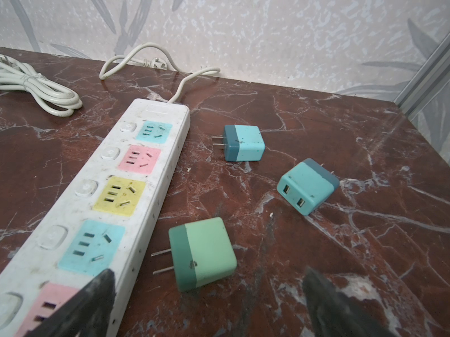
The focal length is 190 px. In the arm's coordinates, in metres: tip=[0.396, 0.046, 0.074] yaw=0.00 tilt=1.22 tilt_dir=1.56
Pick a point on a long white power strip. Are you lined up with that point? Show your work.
Long white power strip: at (93, 233)
Spot straight below the gripper: (200, 306)
Offset right in the picture ~ -0.082 m
Offset up in the picture ~ 0.038 m
Picture right, in the arm's axes = (cos(yaw), sin(yaw)) = (cos(0.00), sin(0.00)) = (1.000, 0.000)
Picture up, in the arm's axes = (-sin(yaw), cos(yaw)) = (0.000, 1.000)
Move = offset right * picture right + offset up * picture up = -0.082 * (1.000, 0.000) + 0.038 * (0.000, 1.000) = (-0.082, 0.038) m
Target = tip + move = (0.396, 0.046) + (-0.082, 0.038) = (0.314, 0.084) m
Length of the move = sqrt((-0.082)**2 + 0.038**2) = 0.090 m
Lined up (within 0.02 m)? 0.090 >= 0.02, so no
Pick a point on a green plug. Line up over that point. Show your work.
Green plug: at (201, 248)
Spot straight below the gripper: (200, 306)
Offset right in the picture ~ 0.000 m
Offset up in the picture ~ 0.030 m
Picture right, in the arm's axes = (cos(yaw), sin(yaw)) = (cos(0.00), sin(0.00)) = (1.000, 0.000)
Picture up, in the arm's axes = (-sin(yaw), cos(yaw)) = (0.000, 1.000)
Move = offset right * picture right + offset up * picture up = 0.000 * (1.000, 0.000) + 0.030 * (0.000, 1.000) = (0.000, 0.030) m
Target = tip + move = (0.396, 0.046) + (0.000, 0.030) = (0.396, 0.076) m
Length of the move = sqrt(0.000**2 + 0.030**2) = 0.030 m
Lined up to begin with (within 0.02 m)? 0.030 >= 0.02, so no
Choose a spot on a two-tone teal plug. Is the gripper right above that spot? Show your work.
Two-tone teal plug: at (243, 145)
Spot straight below the gripper: (200, 306)
Offset right in the picture ~ 0.046 m
Offset up in the picture ~ 0.142 m
Picture right, in the arm's axes = (cos(yaw), sin(yaw)) = (cos(0.00), sin(0.00)) = (1.000, 0.000)
Picture up, in the arm's axes = (-sin(yaw), cos(yaw)) = (0.000, 1.000)
Move = offset right * picture right + offset up * picture up = 0.046 * (1.000, 0.000) + 0.142 * (0.000, 1.000) = (0.046, 0.142) m
Target = tip + move = (0.396, 0.046) + (0.046, 0.142) = (0.442, 0.188) m
Length of the move = sqrt(0.046**2 + 0.142**2) = 0.149 m
Lined up (within 0.02 m)? 0.149 >= 0.02, so no
